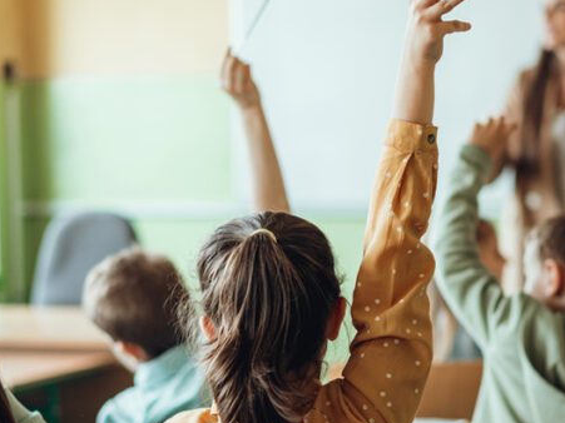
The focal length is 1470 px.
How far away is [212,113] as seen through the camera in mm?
5718

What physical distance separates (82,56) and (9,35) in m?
0.31

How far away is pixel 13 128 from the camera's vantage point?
5.99 m

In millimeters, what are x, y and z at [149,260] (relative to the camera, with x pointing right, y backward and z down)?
(-267, -2967, 100)

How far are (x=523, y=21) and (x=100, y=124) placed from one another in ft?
5.82

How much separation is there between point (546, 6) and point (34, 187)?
2.24 meters

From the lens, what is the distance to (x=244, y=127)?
250 cm

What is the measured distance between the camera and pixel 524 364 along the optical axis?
2416 mm

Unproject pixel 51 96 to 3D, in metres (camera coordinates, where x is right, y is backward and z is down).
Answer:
(-0.93, -6.00, -0.46)

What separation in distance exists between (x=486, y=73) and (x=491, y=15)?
21 cm

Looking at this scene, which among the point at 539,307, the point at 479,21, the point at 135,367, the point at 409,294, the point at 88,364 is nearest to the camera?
the point at 409,294

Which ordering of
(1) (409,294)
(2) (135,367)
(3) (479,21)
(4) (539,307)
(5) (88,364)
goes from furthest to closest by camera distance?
1. (3) (479,21)
2. (5) (88,364)
3. (2) (135,367)
4. (4) (539,307)
5. (1) (409,294)

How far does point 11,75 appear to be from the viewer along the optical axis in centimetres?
596

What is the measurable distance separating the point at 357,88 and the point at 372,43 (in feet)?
0.58

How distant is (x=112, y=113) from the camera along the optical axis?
232 inches

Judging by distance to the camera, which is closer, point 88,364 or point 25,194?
point 88,364

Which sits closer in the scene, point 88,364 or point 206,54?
point 88,364

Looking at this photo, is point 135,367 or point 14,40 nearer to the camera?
point 135,367

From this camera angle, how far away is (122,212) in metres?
5.85

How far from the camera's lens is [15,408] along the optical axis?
2.03 meters

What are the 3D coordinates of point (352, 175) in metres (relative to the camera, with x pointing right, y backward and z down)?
(0.26, -5.49, -0.13)

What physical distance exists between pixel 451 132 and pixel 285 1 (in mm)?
817

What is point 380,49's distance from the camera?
5.44 meters
